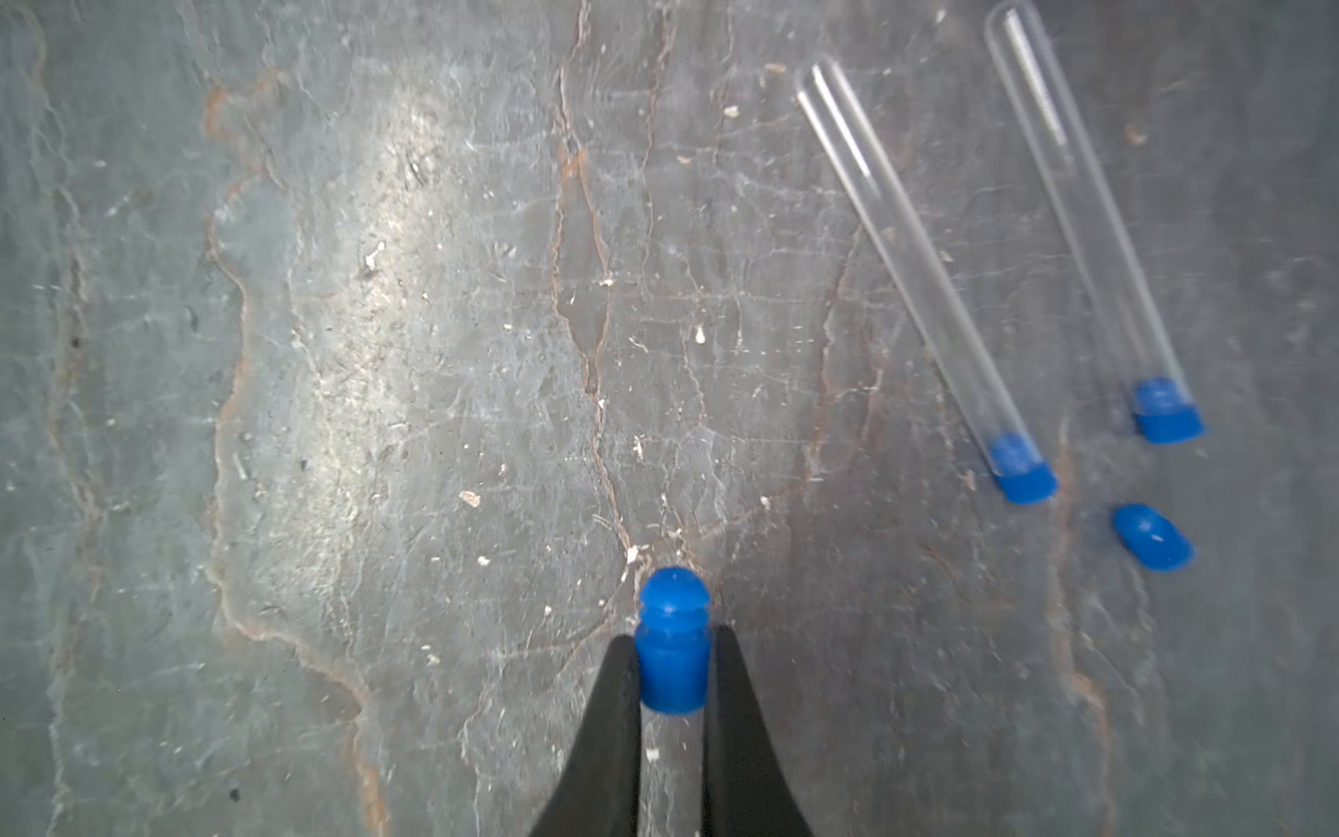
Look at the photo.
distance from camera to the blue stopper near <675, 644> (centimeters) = 9.2
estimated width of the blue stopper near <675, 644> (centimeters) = 1.5
